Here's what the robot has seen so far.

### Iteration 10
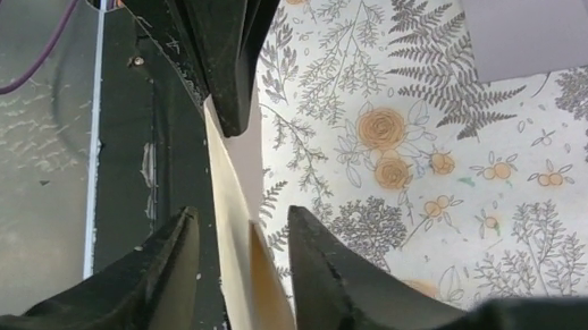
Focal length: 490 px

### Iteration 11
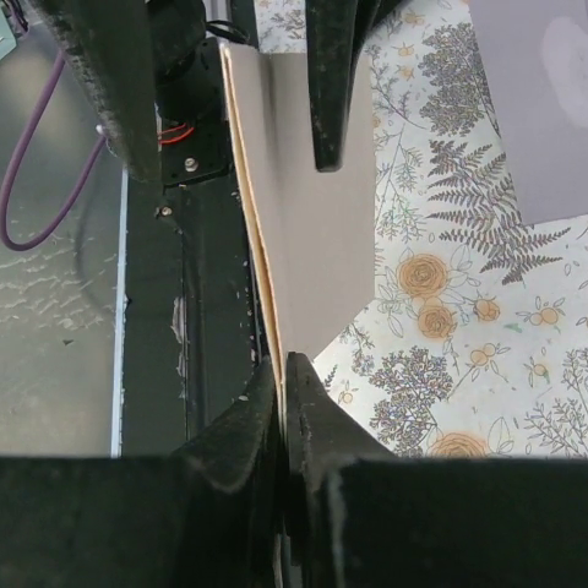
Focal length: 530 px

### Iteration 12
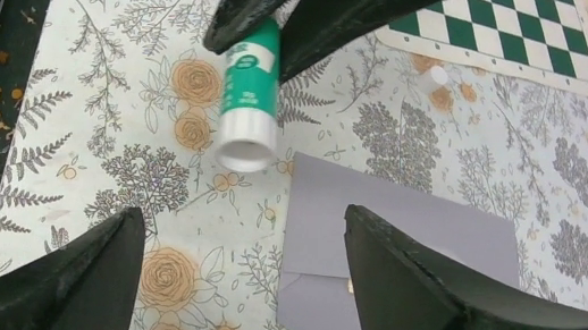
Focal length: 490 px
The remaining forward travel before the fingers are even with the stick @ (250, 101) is 0.03 m.
